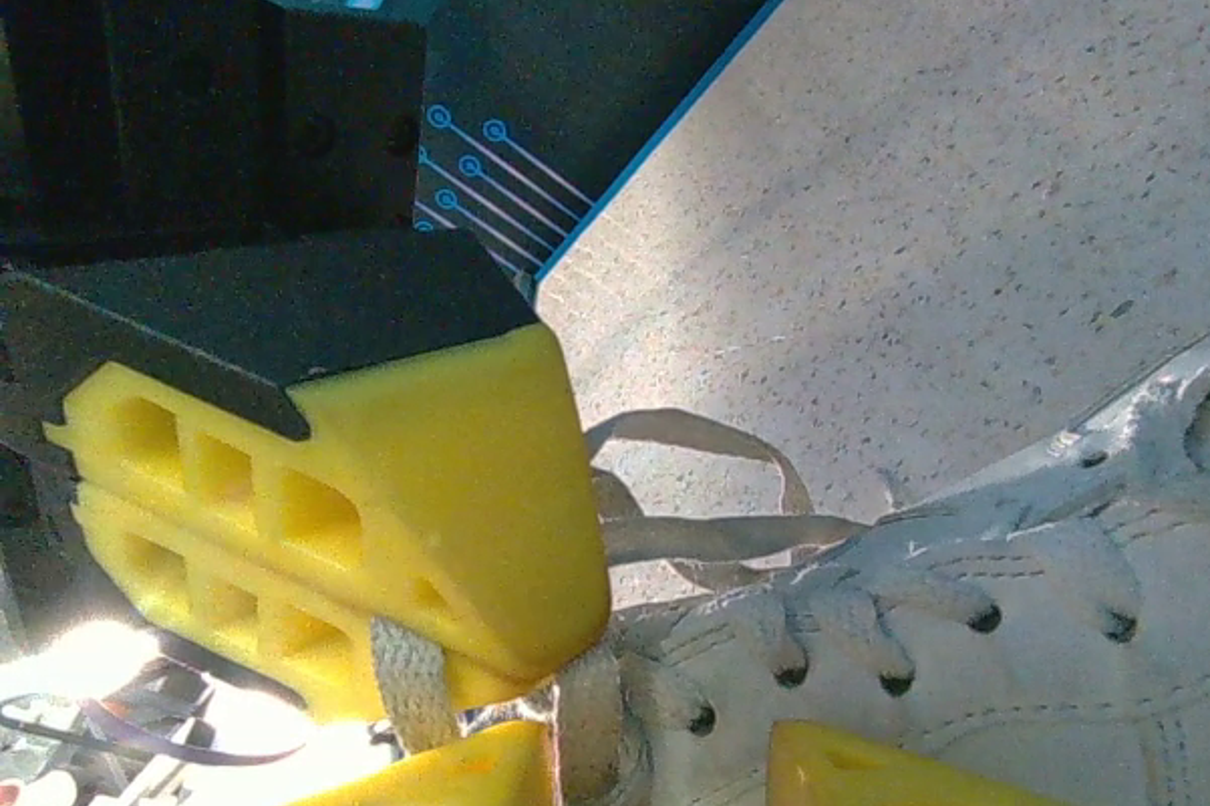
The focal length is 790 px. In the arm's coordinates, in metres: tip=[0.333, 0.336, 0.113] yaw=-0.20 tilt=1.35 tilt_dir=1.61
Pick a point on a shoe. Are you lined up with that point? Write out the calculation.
Shoe: pixel (1062, 629)
Going straight down, the gripper lands at: (710, 781)
Offset right in the picture ≈ 0.041 m
Offset up in the picture ≈ 0.009 m
Picture right, in the arm's axes = (cos(yaw), sin(yaw)) = (cos(-0.20), sin(-0.20)) = (0.980, -0.199)
Picture up, in the arm's axes = (-sin(yaw), cos(yaw)) = (0.199, 0.980)
Move = offset right × picture right + offset up × picture up = 0.041 × (0.980, -0.199) + 0.009 × (0.199, 0.980) = (0.042, 0.001) m
Goal = tip + move = (0.333, 0.336) + (0.042, 0.001) = (0.375, 0.337) m
Length of the move = √(0.042² + 0.001²) = 0.042 m
Lined up (within 0.02 m)? 0.042 ≥ 0.02, so no
